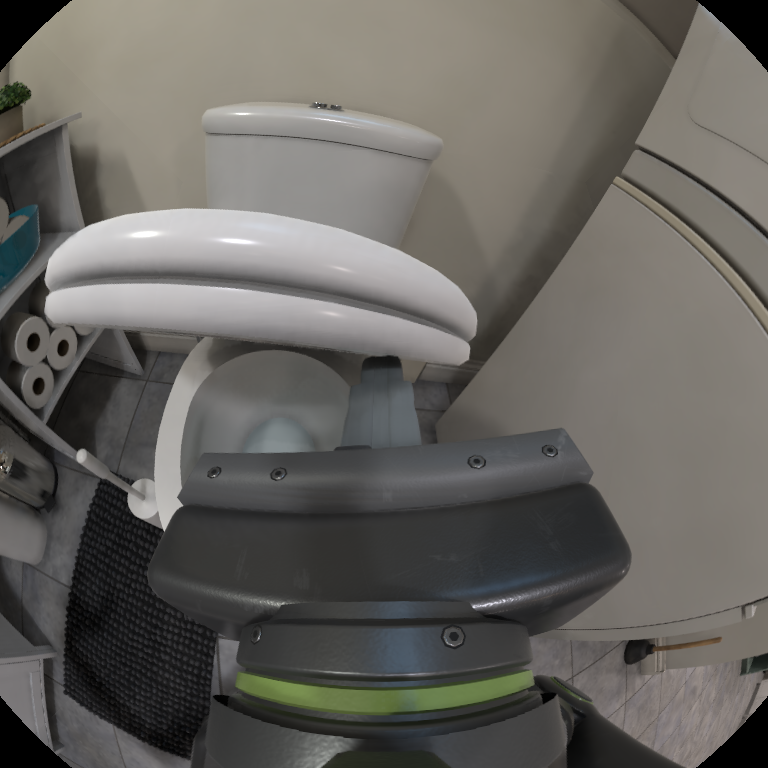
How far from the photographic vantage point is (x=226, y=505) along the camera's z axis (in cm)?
6.4

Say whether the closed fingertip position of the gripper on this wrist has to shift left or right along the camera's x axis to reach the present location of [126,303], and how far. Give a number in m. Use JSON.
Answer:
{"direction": "left", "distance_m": 0.078}

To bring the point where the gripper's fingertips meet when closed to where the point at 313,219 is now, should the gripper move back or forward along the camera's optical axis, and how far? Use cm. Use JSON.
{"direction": "forward", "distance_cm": 20.6}

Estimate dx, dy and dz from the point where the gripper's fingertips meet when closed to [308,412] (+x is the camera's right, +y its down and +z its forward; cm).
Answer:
(-15.2, 6.4, 42.4)

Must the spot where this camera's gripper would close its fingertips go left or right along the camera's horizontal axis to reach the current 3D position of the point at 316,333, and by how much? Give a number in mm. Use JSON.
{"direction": "left", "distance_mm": 20}

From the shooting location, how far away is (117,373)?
734 millimetres

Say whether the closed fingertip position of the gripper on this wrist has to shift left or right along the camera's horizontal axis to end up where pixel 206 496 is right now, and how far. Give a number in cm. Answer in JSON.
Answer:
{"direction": "left", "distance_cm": 4.6}

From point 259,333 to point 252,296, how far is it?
1.2cm

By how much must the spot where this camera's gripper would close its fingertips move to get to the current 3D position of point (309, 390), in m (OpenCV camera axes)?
(-0.140, 0.019, 0.389)

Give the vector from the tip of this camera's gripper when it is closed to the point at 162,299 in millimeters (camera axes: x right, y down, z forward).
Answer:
(-64, -18, -96)

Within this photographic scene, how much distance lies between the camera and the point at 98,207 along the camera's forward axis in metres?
0.403

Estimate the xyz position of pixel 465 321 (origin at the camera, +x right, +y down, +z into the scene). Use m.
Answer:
(0.040, -0.031, 0.141)

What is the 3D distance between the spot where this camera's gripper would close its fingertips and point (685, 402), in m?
0.366

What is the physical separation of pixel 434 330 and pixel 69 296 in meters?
0.149

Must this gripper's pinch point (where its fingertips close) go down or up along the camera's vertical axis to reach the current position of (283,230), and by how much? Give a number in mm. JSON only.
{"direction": "up", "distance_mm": 38}

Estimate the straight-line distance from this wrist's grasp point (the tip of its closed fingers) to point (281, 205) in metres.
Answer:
0.333

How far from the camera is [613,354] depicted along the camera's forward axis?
0.344 meters

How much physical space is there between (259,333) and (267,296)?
0.012 m

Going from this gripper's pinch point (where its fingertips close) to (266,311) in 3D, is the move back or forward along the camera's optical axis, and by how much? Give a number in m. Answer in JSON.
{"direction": "back", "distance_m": 0.085}

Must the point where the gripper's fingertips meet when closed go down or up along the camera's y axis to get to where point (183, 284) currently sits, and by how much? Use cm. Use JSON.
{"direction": "up", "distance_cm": 2.2}
